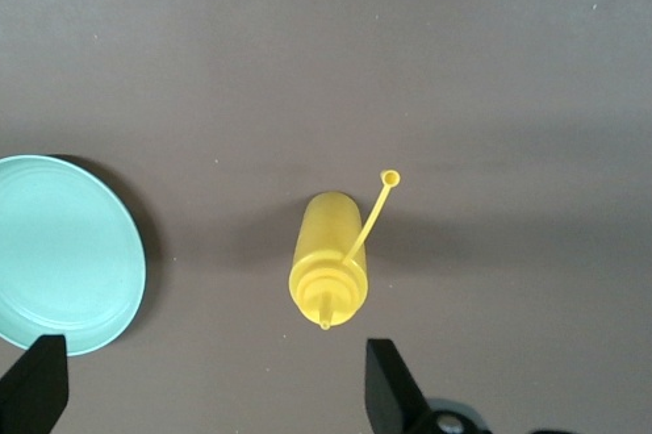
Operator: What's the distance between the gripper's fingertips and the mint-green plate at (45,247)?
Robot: Roughly 378 mm
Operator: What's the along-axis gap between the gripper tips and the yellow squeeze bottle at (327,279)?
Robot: Roughly 131 mm
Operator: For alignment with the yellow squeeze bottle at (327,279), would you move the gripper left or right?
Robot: Right
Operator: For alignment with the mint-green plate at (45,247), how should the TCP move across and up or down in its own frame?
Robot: Left 188 mm, down 59 mm
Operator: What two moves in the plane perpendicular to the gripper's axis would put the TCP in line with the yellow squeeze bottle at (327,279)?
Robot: Right 55 mm, down 23 mm
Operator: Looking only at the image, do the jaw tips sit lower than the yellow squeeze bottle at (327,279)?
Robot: Yes
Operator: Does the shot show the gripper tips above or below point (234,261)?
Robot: Below
